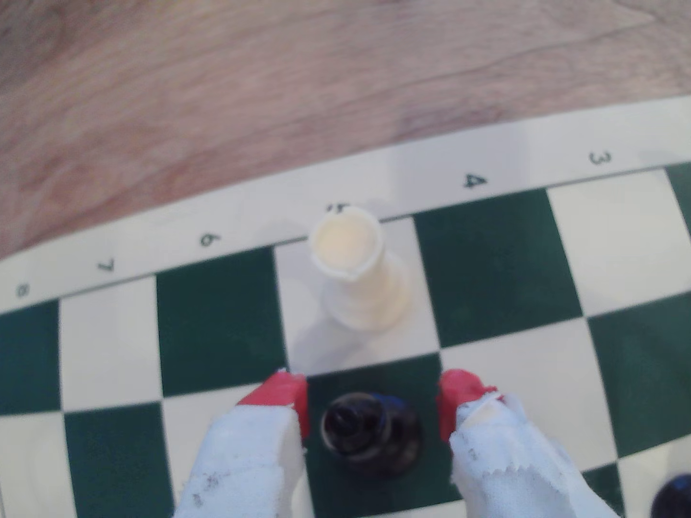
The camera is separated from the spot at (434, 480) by 12.9 centimeters.
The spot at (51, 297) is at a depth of 17.0 centimeters.
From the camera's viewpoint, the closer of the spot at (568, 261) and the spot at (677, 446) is the spot at (677, 446).
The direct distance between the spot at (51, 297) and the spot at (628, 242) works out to 17.4 centimeters.
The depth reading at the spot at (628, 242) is 14.2 centimeters.
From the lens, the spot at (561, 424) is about 12.8 centimeters away.
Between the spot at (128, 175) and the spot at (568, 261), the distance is 13.7 centimeters.
